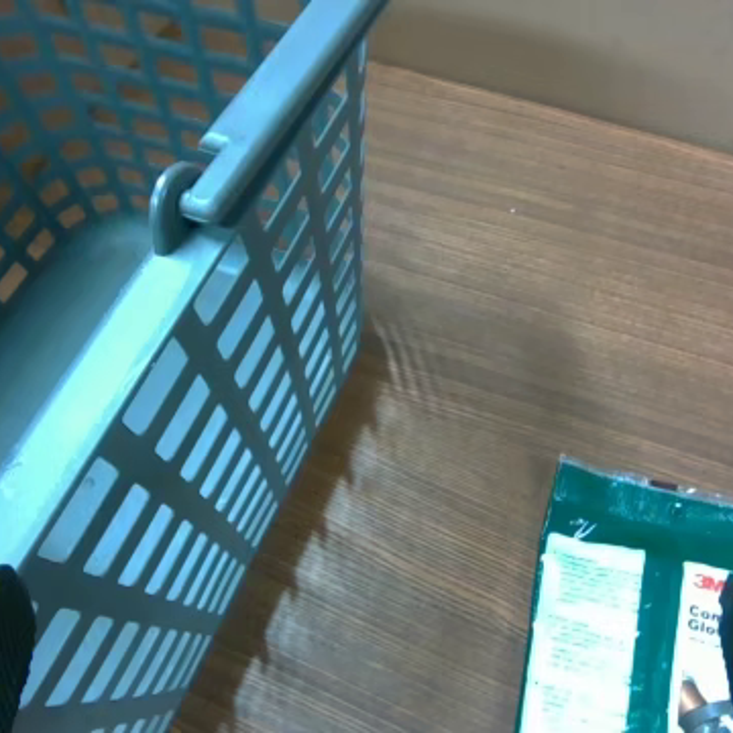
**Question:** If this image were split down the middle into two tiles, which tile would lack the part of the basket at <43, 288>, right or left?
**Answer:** right

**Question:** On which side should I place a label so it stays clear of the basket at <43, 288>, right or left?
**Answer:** right

